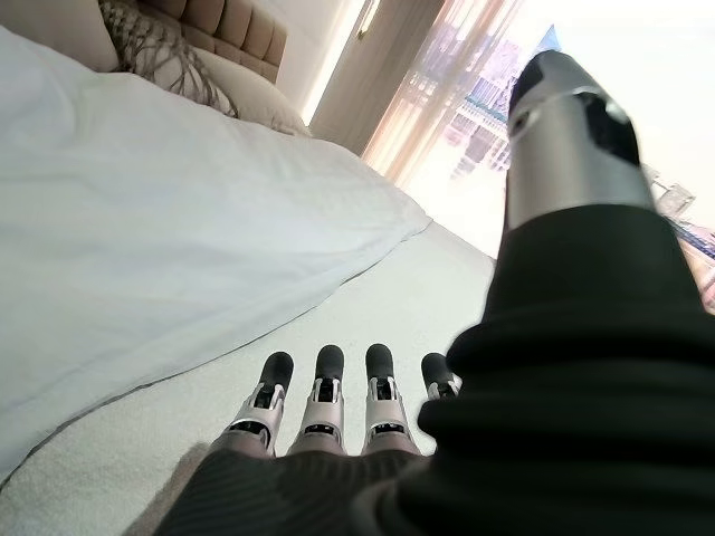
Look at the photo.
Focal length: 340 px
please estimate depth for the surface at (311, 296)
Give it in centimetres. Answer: ~42.7 cm
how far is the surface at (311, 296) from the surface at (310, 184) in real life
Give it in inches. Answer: ~17.3 in
